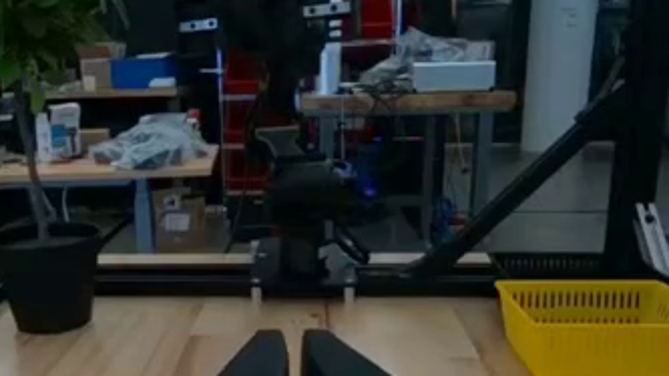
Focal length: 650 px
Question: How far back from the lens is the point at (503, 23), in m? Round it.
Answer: Roughly 5.1 m from the viewpoint.

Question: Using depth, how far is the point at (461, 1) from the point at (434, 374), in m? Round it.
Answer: Roughly 4.9 m in a straight line.

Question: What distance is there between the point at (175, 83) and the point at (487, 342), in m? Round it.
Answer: Roughly 4.1 m.

